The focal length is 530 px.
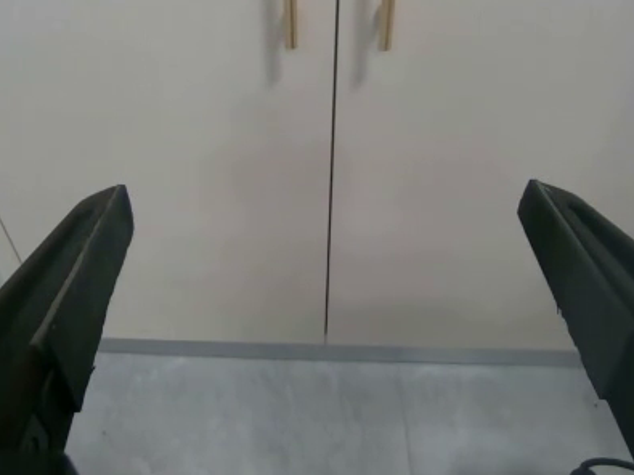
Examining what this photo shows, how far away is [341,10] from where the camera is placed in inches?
18.04

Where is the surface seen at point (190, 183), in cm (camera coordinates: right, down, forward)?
(-14.5, -6.1, 58.1)

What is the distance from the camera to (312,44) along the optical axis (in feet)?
1.567

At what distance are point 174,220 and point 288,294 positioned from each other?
18.8 centimetres

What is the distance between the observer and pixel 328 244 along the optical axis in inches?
25.61

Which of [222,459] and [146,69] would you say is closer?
[146,69]

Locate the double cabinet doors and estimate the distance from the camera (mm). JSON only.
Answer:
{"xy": [331, 121], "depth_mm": 533}

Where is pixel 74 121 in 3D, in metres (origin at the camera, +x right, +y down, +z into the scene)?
(-0.252, -0.121, 0.524)

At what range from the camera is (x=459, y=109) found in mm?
530

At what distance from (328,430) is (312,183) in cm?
42.2

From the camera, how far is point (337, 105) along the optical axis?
1.713 ft

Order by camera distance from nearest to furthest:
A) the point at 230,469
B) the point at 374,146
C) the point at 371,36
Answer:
the point at 371,36 → the point at 374,146 → the point at 230,469

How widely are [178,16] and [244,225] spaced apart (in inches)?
9.92

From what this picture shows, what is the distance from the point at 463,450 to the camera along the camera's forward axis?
792mm

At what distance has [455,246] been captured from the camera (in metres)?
0.659

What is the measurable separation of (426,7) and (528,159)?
21.1cm

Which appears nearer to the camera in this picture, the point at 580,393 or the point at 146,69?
the point at 146,69

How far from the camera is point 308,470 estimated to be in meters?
0.764
